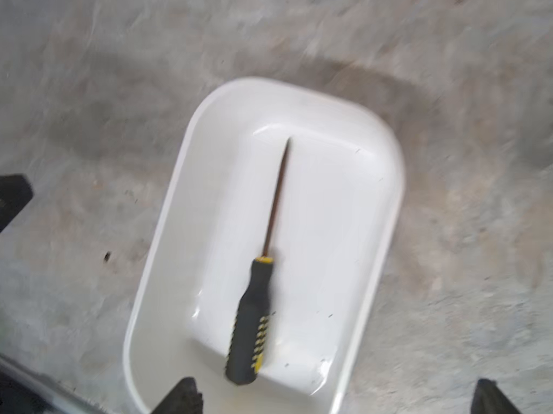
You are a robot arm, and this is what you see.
Along the viewing direction, how far away is the screwdriver at column 252, row 322 in mm? 315 millimeters
Check which of the bin at column 346, row 192 and pixel column 70, row 385 is farther from the camera. pixel column 70, row 385
Which has the larger distance to the camera, pixel column 358, row 157 or pixel column 73, row 62? pixel column 73, row 62
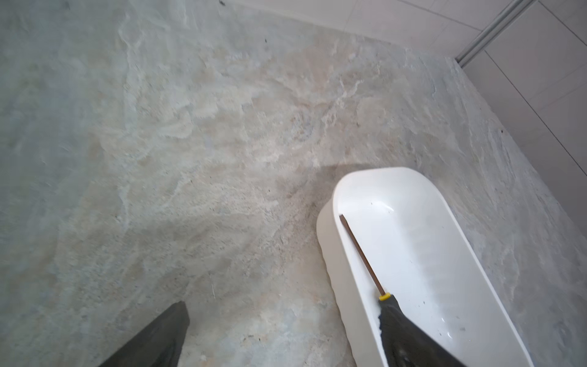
Along the viewing direction, how far away is pixel column 371, row 189 in mm? 260 millimeters
Check which of pixel column 356, row 257 and pixel column 191, row 50 is farther from the camera. pixel column 191, row 50
Which has the larger distance to the camera, the screwdriver at column 363, row 253 or pixel column 490, row 274? pixel column 490, row 274
